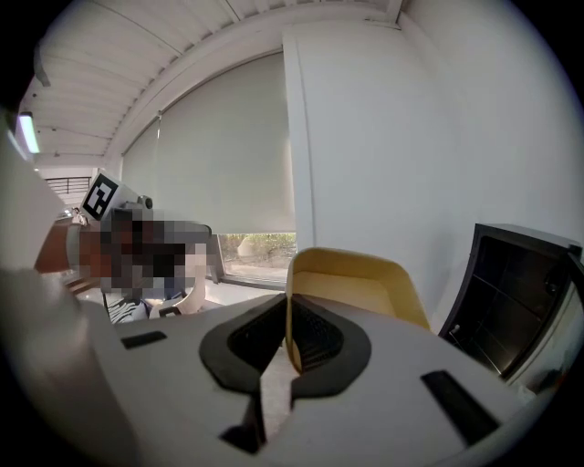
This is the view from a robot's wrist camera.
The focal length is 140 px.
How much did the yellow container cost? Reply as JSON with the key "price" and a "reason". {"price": null, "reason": "The photo doesn't show what it cost."}
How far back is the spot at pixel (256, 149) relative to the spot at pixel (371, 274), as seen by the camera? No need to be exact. 73 cm.
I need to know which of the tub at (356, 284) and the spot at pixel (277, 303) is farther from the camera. The tub at (356, 284).
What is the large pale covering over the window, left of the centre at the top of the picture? A roller blind
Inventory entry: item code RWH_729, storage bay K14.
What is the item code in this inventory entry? The item code is RWH_729.
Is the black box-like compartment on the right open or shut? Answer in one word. Open
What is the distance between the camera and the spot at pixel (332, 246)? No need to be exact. 71 cm.
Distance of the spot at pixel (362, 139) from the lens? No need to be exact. 58 cm.
